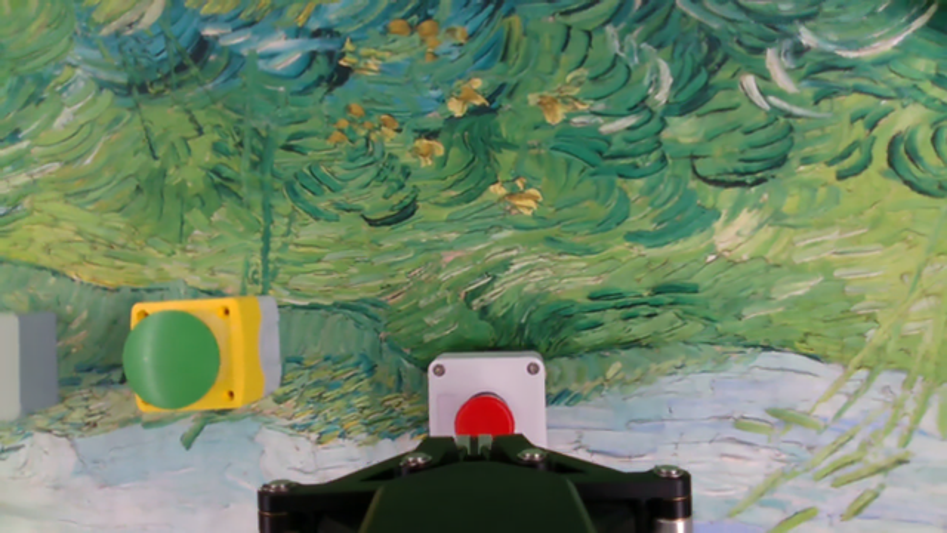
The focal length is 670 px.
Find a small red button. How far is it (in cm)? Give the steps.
Pixel: (484, 415)
Edge pixels: (457, 414), (512, 414)
Apparent size = 512 - 457 = 55 px
Actual size: about 3.1 cm
Distance = focal length * actual size / apparent size = 670 * 3.1 / 55 = 37.8 cm
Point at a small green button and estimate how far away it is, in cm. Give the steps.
Pixel: (172, 350)
Edge pixels: (171, 311), (171, 409)
Apparent size = 409 - 311 = 98 px
Actual size: about 5.9 cm
Distance = focal length * actual size / apparent size = 670 * 5.9 / 98 = 40.3 cm
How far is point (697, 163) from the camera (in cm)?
46.8
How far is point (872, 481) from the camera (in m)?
0.459
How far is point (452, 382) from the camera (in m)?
0.414
